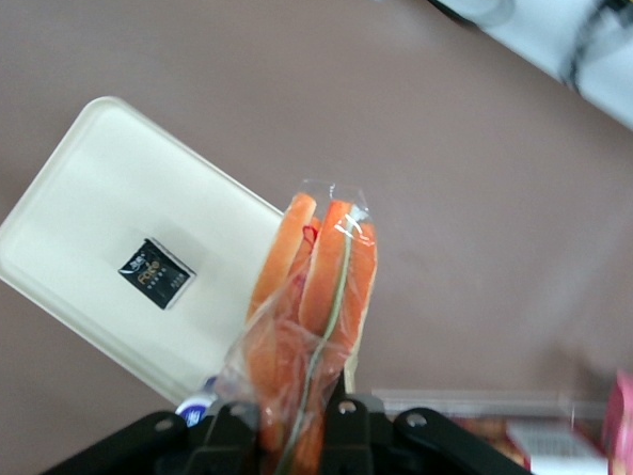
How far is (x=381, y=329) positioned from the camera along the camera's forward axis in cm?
50.9

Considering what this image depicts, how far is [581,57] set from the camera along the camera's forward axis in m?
0.500

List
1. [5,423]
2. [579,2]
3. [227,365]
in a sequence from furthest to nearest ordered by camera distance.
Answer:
[5,423] > [579,2] > [227,365]

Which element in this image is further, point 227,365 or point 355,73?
point 355,73

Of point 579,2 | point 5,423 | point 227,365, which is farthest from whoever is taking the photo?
point 5,423

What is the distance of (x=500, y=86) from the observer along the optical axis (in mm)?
506

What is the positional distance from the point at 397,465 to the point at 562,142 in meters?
0.526

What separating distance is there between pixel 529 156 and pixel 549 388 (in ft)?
0.948

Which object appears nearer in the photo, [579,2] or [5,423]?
[579,2]

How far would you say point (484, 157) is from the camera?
0.506 meters

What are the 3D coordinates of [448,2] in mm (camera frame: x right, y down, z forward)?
(168, -299, 509)

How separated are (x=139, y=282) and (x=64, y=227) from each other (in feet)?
0.433

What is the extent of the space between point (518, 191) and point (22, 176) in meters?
0.629

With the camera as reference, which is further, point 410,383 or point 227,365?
point 410,383

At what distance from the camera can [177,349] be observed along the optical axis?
1.700 feet

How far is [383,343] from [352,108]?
297mm

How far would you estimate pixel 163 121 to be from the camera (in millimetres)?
526

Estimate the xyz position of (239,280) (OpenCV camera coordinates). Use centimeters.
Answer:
(-9.5, 5.3, 51.6)

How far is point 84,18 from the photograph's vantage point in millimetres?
534

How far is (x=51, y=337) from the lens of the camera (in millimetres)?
529

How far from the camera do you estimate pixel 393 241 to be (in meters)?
0.510

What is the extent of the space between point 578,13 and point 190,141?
0.511 meters

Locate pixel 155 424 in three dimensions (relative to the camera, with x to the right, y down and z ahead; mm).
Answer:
(-40, 47, 104)
